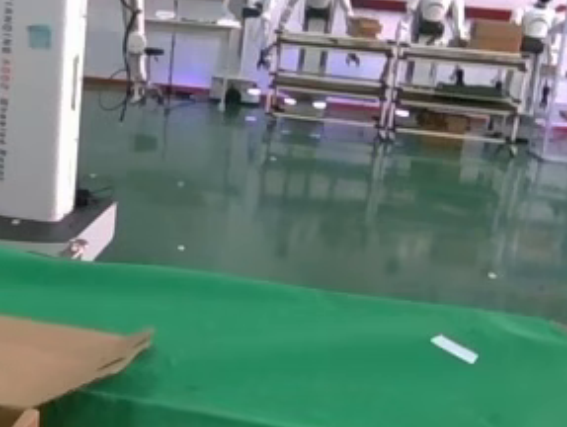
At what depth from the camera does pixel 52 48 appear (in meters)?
2.391

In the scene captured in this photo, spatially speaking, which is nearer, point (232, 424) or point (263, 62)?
point (232, 424)

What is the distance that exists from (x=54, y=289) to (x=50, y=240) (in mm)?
1771

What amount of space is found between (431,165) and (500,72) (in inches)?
43.01

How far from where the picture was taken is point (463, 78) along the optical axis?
19.374ft

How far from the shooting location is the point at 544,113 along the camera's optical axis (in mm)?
5908

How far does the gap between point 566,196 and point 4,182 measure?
3443 mm

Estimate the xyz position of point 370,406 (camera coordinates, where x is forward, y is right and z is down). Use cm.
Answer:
(57.8, 6.2, 14.0)

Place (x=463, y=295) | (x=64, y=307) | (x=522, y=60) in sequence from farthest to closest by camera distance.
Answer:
(x=522, y=60) → (x=463, y=295) → (x=64, y=307)

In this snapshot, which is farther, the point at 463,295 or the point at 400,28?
the point at 400,28

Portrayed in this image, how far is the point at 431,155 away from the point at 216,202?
6.915 ft

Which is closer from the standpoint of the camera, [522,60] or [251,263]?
[251,263]

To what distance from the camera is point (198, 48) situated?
6244mm

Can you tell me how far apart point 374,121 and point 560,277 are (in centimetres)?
279.6

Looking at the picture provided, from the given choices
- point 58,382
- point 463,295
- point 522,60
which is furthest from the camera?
point 522,60

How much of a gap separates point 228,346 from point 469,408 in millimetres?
190

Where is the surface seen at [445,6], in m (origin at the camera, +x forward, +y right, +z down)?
(5.756, 1.128, -1.467)

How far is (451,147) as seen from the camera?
19.153 ft

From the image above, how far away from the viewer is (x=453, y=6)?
18.987 feet

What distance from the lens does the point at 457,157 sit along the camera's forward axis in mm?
5585

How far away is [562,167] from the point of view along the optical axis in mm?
5563

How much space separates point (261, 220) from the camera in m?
3.714

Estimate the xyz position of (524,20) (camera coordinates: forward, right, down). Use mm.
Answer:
(5690, 1644, -1335)
